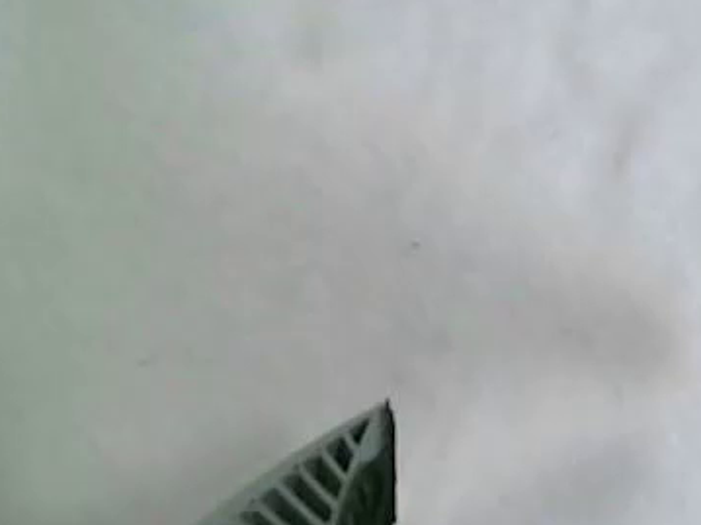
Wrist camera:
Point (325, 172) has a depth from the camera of 14.9 cm.
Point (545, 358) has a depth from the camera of 14.2 cm.
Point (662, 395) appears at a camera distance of 13.7 cm.
